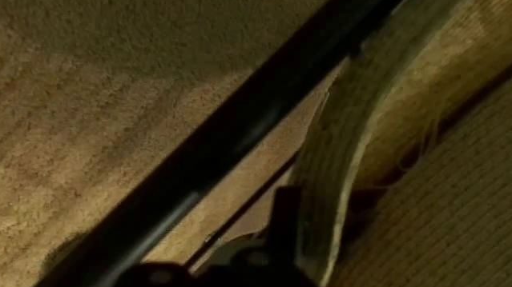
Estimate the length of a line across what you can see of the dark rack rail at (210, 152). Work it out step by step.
Real size ≈ 1.3 cm
Edge pixels: (192, 133), (229, 171)
Apparent size = √((229 − 192)² + (171 − 133)²) = 53 px
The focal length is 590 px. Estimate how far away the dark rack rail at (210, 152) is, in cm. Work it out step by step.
Distance from the camera = focal length × real size / apparent size = 590 × 1.3 / 53 = 14.5 cm
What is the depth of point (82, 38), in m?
0.270
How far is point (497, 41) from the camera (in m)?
0.205
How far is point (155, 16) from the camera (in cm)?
29.5
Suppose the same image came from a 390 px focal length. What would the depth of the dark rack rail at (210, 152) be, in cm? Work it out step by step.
Distance from the camera = focal length × real size / apparent size = 390 × 1.3 / 53 = 9.6 cm
